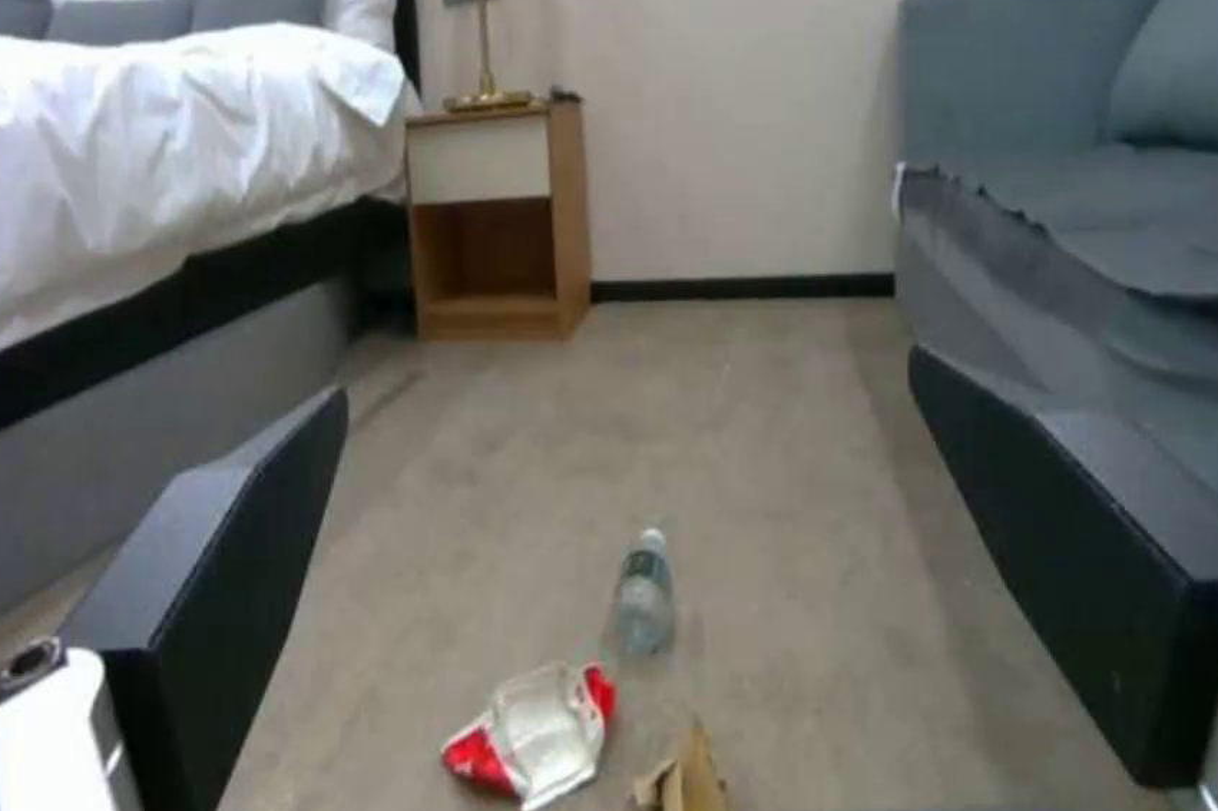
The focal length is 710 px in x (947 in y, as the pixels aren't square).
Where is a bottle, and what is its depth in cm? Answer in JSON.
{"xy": [644, 596], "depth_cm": 72.7}
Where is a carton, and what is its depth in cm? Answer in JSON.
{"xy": [532, 740], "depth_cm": 61.6}
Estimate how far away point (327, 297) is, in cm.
162.5
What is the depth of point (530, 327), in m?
1.79
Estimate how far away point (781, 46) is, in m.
1.82
